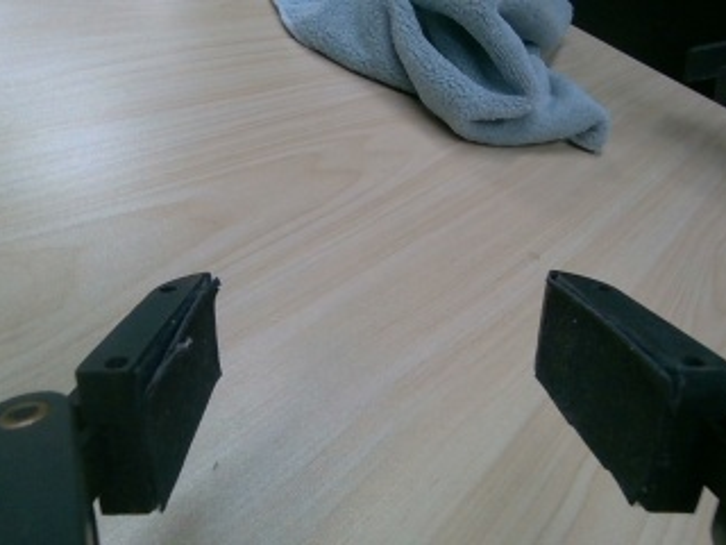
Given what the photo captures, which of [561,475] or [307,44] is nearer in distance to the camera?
[561,475]

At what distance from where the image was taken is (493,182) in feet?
0.931

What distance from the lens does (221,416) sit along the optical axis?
0.149m

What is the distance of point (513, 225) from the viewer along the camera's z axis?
0.262m

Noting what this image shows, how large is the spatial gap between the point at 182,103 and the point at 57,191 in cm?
8.8

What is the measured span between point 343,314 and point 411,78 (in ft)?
0.581

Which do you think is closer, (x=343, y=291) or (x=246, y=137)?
(x=343, y=291)

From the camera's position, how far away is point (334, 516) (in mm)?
141

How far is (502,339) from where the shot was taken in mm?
206

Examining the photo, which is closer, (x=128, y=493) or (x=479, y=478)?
(x=128, y=493)

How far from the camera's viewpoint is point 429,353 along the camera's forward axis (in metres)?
0.190

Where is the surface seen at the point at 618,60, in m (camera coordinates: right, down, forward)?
(0.257, -0.215, 0.512)

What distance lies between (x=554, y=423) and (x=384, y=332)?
0.071 m

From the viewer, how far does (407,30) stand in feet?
0.954

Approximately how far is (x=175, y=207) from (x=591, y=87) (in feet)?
1.261

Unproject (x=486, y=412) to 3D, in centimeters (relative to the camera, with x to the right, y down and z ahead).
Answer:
(4.4, 5.0, 18.0)

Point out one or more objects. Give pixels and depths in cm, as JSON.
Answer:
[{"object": "towel", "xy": [463, 57], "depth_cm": 31.1}]

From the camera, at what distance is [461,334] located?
201 millimetres
